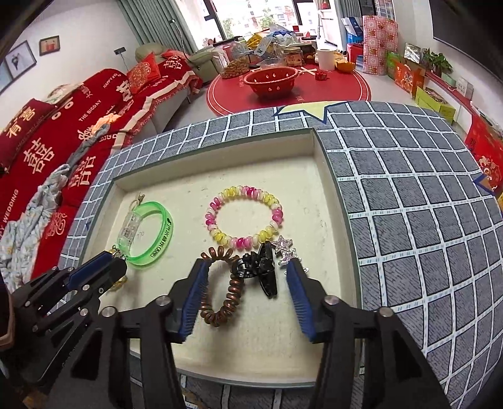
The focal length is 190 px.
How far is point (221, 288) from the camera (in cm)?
14.4
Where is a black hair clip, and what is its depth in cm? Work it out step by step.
Pixel: (254, 264)
Edge pixels: (234, 274), (274, 268)
Size in pixels = sqrt((274 - 234)**2 + (274 - 268)**2) = 40 px
Actual size ~ 2.9 cm
Depth = focal length * actual size / size in pixels = 190 * 2.9 / 40 = 13.8 cm
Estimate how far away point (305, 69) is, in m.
0.639
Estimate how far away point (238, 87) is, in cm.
66.4
